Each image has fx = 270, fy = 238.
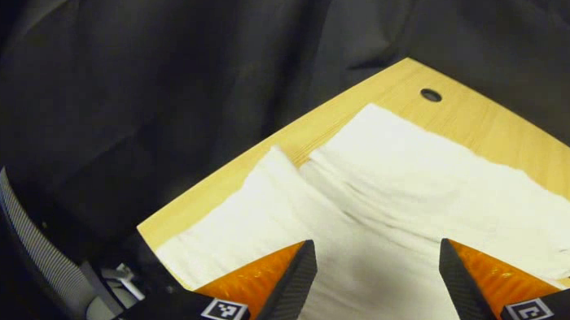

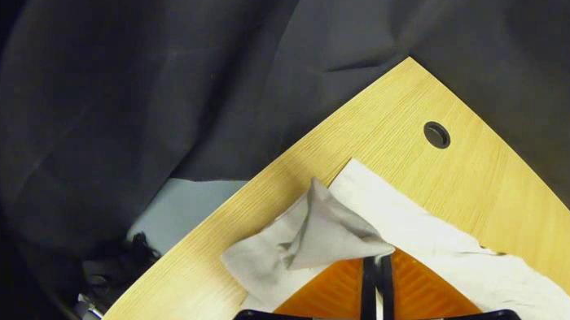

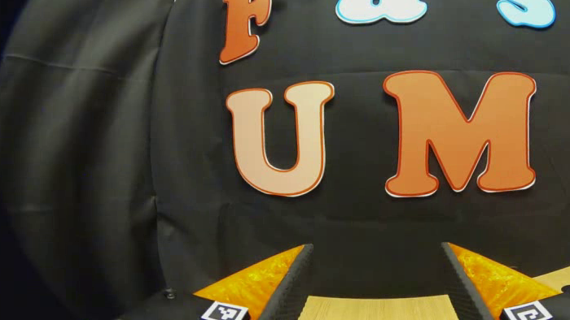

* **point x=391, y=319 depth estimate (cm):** 54
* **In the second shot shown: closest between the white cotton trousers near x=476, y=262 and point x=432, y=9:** white cotton trousers near x=476, y=262
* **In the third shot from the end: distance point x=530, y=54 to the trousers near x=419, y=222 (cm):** 53
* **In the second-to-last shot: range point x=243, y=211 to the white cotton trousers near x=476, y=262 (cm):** 33
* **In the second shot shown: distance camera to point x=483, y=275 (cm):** 26
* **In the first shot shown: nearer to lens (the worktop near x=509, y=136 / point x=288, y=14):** worktop near x=509, y=136
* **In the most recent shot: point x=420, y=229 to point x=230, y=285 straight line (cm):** 54
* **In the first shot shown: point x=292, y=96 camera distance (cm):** 82
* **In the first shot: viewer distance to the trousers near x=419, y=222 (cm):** 31
